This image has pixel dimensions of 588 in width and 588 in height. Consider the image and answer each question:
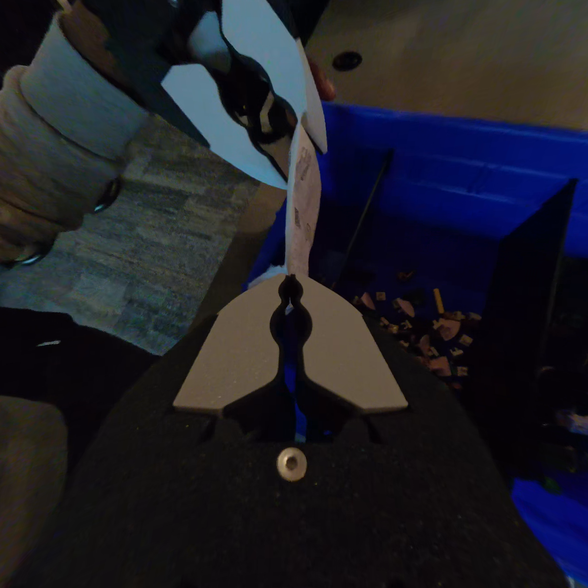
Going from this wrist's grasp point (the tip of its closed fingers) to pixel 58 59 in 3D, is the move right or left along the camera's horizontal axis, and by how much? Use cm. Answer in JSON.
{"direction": "left", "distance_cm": 16.7}

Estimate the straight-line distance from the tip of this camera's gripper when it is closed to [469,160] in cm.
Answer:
15.6

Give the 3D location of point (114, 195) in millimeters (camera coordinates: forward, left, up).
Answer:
(1329, 966, 531)

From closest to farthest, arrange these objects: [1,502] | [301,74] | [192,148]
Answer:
[301,74] → [1,502] → [192,148]

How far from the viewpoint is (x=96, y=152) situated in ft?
0.740

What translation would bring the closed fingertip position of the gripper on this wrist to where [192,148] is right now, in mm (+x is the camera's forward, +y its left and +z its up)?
(1217, 560, 794)

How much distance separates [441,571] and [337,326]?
2.36 inches

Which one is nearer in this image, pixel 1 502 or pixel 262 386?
pixel 262 386

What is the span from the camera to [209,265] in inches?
43.15

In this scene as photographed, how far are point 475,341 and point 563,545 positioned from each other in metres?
0.126

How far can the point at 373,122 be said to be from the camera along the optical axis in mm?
180

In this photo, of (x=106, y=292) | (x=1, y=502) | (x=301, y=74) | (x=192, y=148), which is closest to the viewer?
(x=301, y=74)

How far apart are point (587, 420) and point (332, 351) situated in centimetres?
22.9

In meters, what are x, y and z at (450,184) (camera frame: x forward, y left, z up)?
(0.197, -0.125, 0.088)

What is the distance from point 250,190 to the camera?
3.908ft

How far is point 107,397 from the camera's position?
32.1 centimetres

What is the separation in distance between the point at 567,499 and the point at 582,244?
0.185 m

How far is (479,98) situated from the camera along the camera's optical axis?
0.251 metres

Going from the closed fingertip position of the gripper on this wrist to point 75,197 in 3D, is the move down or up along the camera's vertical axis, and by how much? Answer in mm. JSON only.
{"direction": "up", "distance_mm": 88}

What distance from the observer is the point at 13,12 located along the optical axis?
109.7 cm

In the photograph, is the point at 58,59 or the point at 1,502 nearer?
the point at 58,59

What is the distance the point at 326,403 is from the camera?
2.67 inches

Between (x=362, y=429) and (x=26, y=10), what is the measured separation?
6.907 feet

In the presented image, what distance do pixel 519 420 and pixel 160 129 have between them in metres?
1.910

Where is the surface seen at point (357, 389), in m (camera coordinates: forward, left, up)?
(0.068, -0.017, -0.026)

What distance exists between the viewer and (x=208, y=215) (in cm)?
118.7

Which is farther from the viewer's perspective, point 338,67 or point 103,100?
point 338,67
